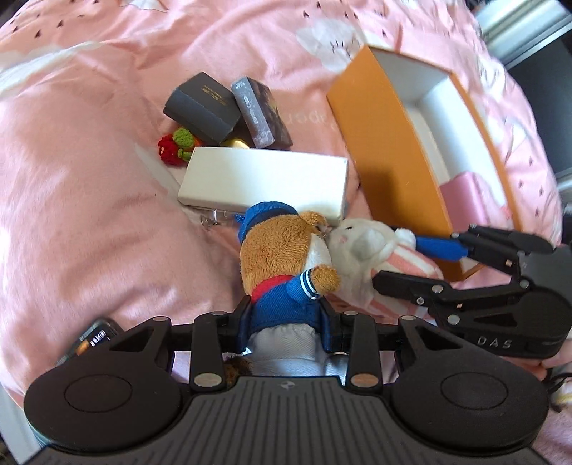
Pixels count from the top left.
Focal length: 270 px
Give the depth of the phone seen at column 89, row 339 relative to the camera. ~0.116 m
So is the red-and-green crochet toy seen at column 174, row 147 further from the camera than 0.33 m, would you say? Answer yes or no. No
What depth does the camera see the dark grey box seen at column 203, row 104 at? ~0.217 m
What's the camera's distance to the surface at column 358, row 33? ~0.369 m
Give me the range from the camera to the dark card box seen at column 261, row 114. ~0.247 m
